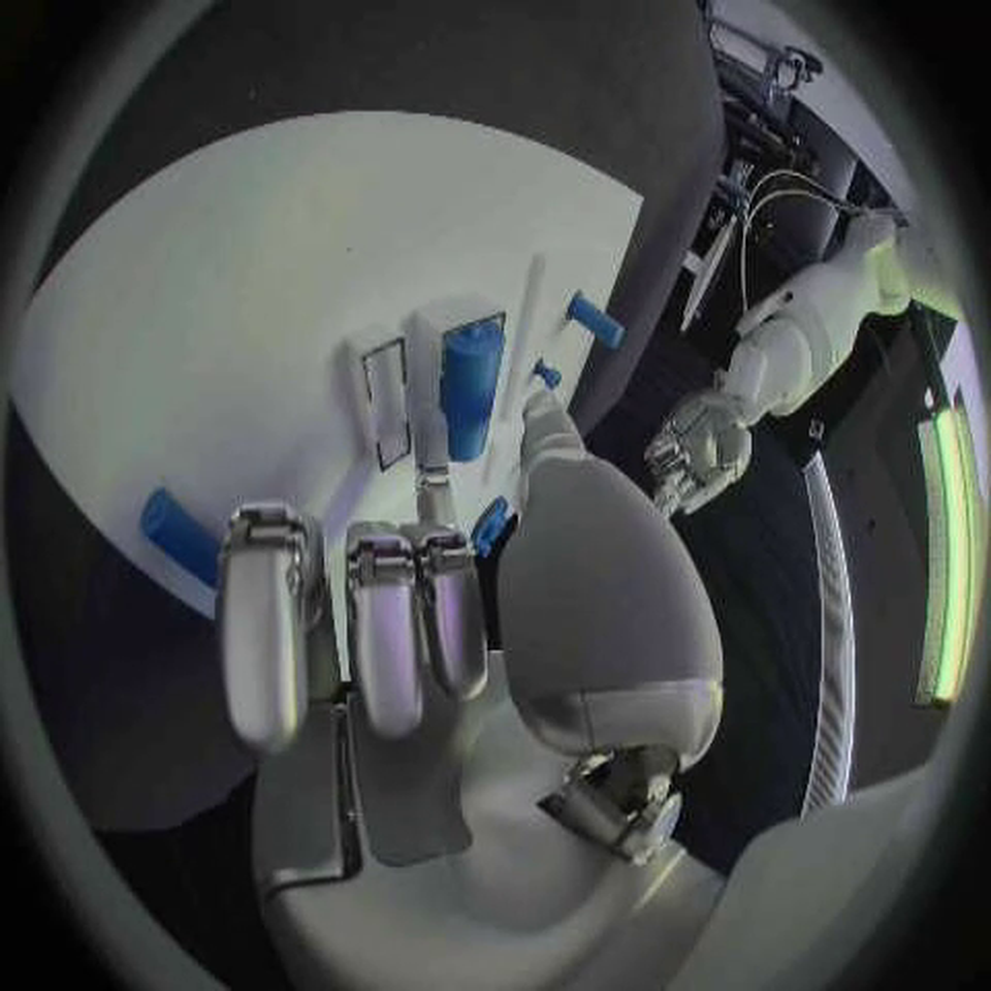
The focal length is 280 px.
gripper opening for the cylinder (centimeters) = 2.5
the cylinder depth estimate (centimeters) = 12.4
